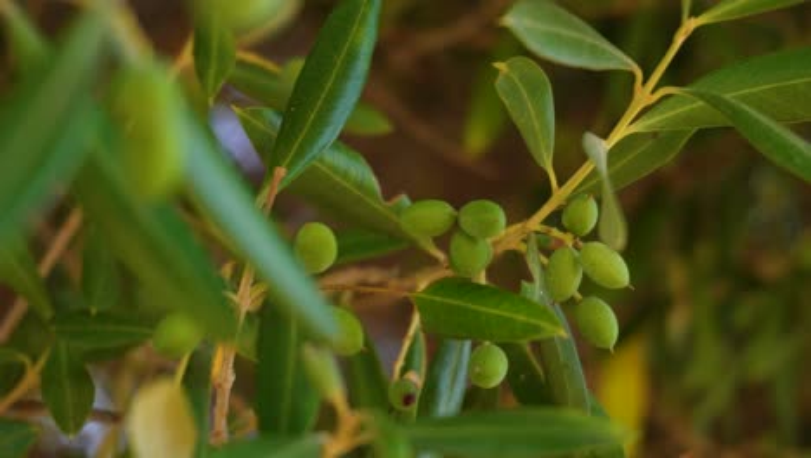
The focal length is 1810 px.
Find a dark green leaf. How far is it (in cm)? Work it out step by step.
Location: (253, 235)
Opposite edges: (186, 124), (326, 337)
Apparent size = sqrt((326 - 186)^2 + (337 - 124)^2) = 255 px
Actual size ≈ 4.3 cm
Depth = focal length * actual size / apparent size = 1810 * 4.3 / 255 = 30.5 cm
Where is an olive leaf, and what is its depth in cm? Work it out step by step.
Location: (529, 106)
Opposite edges: (513, 58), (551, 176)
Apparent size = sqrt((551 - 513)^2 + (176 - 58)^2) = 124 px
Actual size ≈ 3.0 cm
Depth = focal length * actual size / apparent size = 1810 * 3.0 / 124 = 43.8 cm
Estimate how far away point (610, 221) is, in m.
0.370
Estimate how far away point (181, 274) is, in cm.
31.3
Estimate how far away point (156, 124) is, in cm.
28.8
